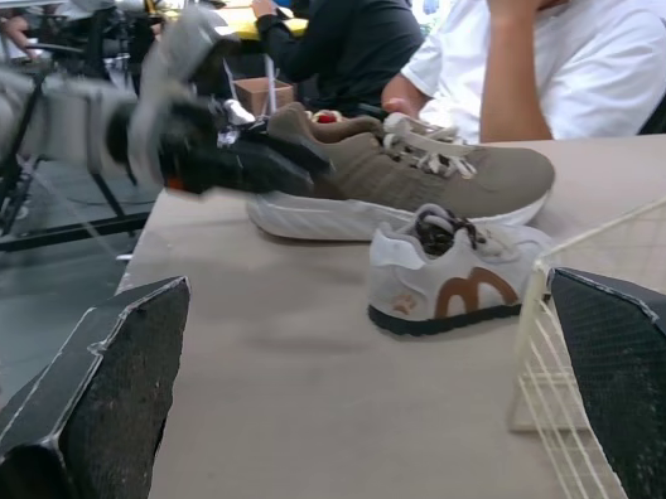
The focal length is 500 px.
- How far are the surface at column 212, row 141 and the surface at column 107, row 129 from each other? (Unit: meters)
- roughly 0.080 meters
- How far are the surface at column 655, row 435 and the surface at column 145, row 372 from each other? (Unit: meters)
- roughly 0.077 meters
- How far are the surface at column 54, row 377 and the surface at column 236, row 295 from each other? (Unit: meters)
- roughly 0.302 meters
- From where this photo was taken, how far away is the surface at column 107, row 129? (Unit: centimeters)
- roughly 33.3 centimeters
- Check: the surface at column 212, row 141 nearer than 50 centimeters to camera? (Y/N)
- Y
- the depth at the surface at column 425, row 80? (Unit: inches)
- roughly 40.1 inches
